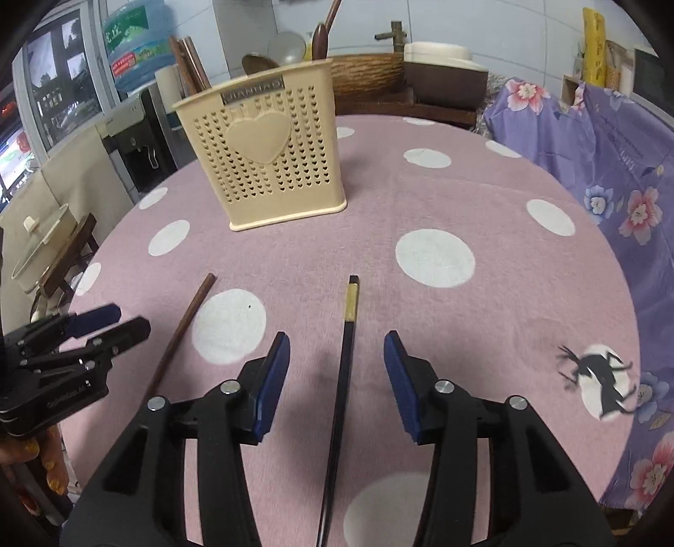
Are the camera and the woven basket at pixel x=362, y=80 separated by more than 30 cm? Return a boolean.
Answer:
True
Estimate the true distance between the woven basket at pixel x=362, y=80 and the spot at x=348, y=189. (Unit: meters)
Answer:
It's about 0.554 m.
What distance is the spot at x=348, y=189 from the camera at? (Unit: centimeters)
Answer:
29.6 cm.
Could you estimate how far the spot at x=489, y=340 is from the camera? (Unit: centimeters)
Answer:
The spot at x=489, y=340 sits about 15.5 cm away.
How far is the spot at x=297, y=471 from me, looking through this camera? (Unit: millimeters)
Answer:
Around 118 mm.
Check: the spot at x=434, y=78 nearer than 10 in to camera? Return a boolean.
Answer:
False
